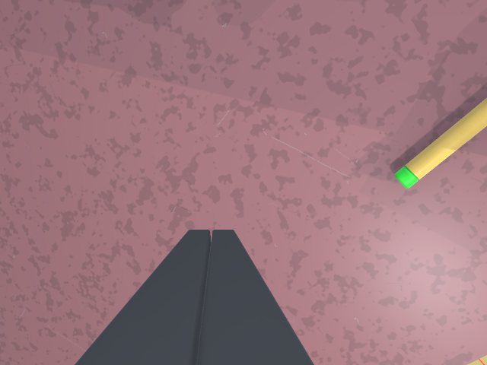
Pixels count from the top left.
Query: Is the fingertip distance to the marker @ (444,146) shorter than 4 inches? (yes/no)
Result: no
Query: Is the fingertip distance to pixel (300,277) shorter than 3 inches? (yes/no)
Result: no
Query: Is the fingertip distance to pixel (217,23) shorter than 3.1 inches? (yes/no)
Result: no
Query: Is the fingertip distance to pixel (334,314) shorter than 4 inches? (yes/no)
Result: no
